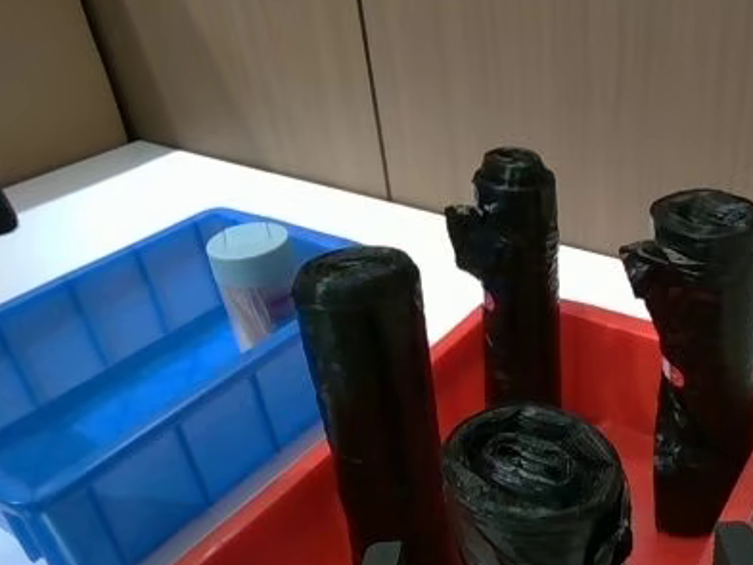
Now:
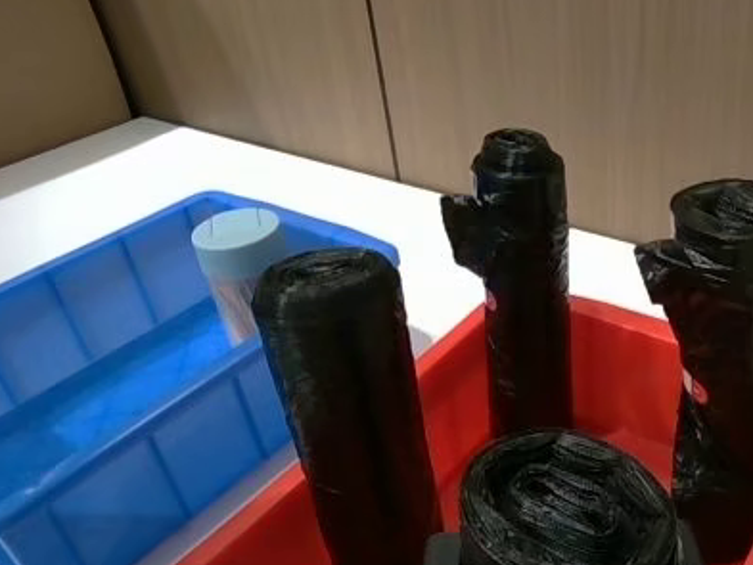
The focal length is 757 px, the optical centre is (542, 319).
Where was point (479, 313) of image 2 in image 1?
[478, 313]
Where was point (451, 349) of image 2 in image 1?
[452, 345]
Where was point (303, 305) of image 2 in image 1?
[338, 293]
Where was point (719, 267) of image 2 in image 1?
[693, 262]
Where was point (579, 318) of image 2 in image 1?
[567, 319]
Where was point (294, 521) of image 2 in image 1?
[315, 497]
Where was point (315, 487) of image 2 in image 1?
[340, 459]
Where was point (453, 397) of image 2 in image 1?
[454, 388]
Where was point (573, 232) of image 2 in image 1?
[561, 244]
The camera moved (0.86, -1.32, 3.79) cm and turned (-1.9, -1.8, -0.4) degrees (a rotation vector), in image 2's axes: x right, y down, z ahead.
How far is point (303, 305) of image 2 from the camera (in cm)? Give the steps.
Same point in image 1: (338, 293)
Lens distortion: small
Without the rotation = (338, 293) rotated by (1.9, 1.8, 0.4) degrees = (363, 267)
Disparity in x = 363 - 303 = 60 px
Pixels from centre = 363 - 542 = -179 px
Depth = (focal length * move right - pixels from centre * move ahead) / disparity = (757 * 0.86 - (-179) * 3.79) / 60 = (651.02 - (-678.41)) / 60 = 1329.43 / 60 = 22.2 cm
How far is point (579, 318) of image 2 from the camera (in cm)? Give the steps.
Same point in image 1: (567, 319)
Lens distortion: small
Without the rotation = (567, 319) rotated by (1.9, 1.8, 0.4) degrees = (591, 294)
Disparity in y = 294 - 318 = -24 px
Pixels from centre = 294 - 319 = -25 px
Depth = (focal length * move down - pixels from centre * move ahead) / disparity = (757 * (-1.32) - (-25) * 3.79) / (-24) = (-999.24 - (-94.75)) / (-24) = -904.49 / (-24) = 37.7 cm
